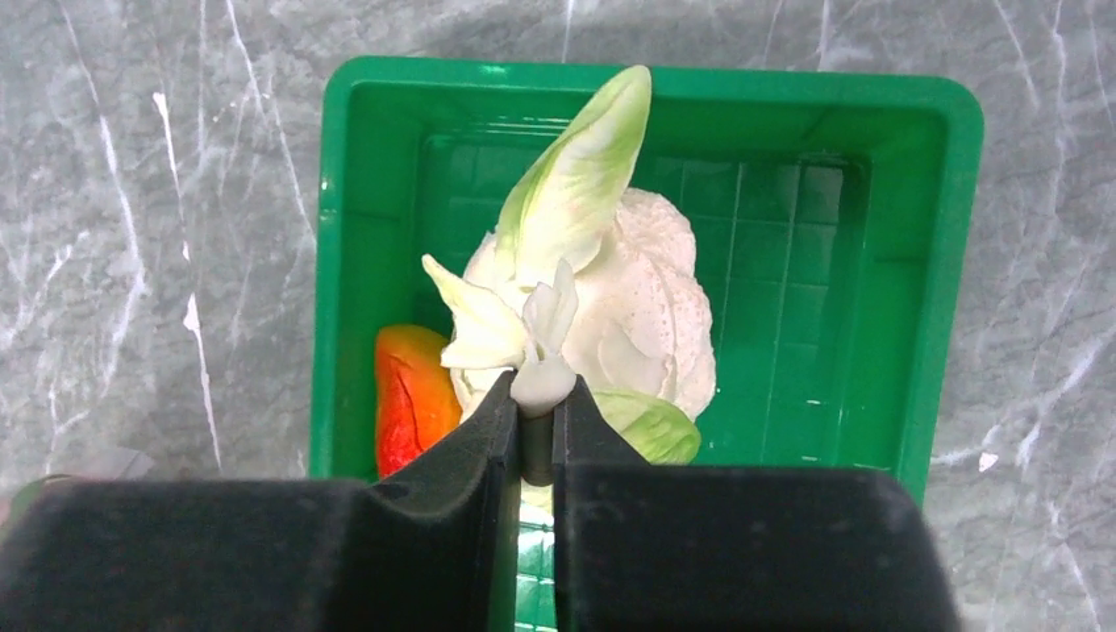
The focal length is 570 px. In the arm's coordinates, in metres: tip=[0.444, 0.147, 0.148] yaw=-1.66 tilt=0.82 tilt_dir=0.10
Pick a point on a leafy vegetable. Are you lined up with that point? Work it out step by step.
Leafy vegetable: at (619, 303)
Where the gripper would land, going straight down: (612, 332)
Error right in the image ≈ 0.014 m
Error up in the image ≈ 0.019 m
Image right, in the arm's axes = (cos(yaw), sin(yaw)) = (cos(-1.66), sin(-1.66)) = (-0.089, -0.996)
Image up, in the arm's axes = (-sin(yaw), cos(yaw)) = (0.996, -0.089)
Move = error right × image right + error up × image up = 0.014 × (-0.089, -0.996) + 0.019 × (0.996, -0.089) = (0.018, -0.016) m
Target = tip + move = (0.444, 0.147) + (0.018, -0.016) = (0.462, 0.131) m
Distance to move = √(0.018² + (-0.016)²) = 0.024 m
Lined up (within 0.02 m)? 0.024 ≥ 0.02, so no
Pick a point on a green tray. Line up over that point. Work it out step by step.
Green tray: at (921, 263)
Where the gripper would land, going straight down: (612, 332)
Error right in the image ≈ 0.120 m
Error up in the image ≈ 0.033 m
Image right, in the arm's axes = (cos(yaw), sin(yaw)) = (cos(-1.66), sin(-1.66)) = (-0.089, -0.996)
Image up, in the arm's axes = (-sin(yaw), cos(yaw)) = (0.996, -0.089)
Move = error right × image right + error up × image up = 0.120 × (-0.089, -0.996) + 0.033 × (0.996, -0.089) = (0.022, -0.122) m
Target = tip + move = (0.444, 0.147) + (0.022, -0.122) = (0.466, 0.025) m
Distance to move = √(0.022² + (-0.122)²) = 0.124 m
Already lined up (within 0.02 m)? 0.124 ≥ 0.02, so no
